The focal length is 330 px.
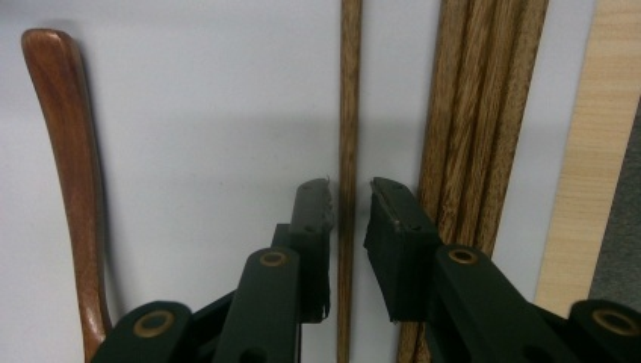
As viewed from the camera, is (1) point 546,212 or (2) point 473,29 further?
(1) point 546,212

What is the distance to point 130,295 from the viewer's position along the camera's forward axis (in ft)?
0.409

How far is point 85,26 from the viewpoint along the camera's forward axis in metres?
0.102

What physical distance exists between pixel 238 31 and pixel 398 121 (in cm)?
5.7

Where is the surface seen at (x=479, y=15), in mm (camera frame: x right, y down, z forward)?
(44, -46, 89)

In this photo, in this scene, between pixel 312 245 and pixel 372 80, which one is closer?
pixel 312 245

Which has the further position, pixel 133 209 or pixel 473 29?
pixel 133 209

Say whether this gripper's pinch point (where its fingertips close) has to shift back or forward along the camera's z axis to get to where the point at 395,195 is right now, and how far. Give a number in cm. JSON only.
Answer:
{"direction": "back", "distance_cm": 2.0}

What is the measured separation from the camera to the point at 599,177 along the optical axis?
0.122 metres

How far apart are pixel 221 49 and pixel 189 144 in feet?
0.106

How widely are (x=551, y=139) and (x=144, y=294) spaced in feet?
0.500

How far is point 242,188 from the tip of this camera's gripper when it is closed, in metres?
0.036

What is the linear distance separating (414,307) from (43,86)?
125 mm

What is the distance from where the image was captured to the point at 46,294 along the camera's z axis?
0.417ft

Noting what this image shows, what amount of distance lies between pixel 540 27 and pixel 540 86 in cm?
1.8

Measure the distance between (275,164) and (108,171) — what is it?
5.8 cm

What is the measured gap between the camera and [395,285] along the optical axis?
78mm

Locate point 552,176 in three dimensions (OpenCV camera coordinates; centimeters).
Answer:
(7.6, -0.2, 10.7)

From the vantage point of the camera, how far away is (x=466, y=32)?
9.1cm

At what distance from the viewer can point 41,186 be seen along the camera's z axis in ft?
0.381

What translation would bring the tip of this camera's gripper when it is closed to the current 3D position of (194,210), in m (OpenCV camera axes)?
(-0.053, 0.002, 0.003)

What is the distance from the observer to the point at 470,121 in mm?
97

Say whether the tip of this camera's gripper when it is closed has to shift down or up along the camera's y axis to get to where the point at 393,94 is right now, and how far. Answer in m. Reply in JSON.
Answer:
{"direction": "up", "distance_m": 0.036}

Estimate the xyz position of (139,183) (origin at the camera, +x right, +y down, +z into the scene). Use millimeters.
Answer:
(-62, 0, 113)

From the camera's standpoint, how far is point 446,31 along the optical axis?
9.1 cm
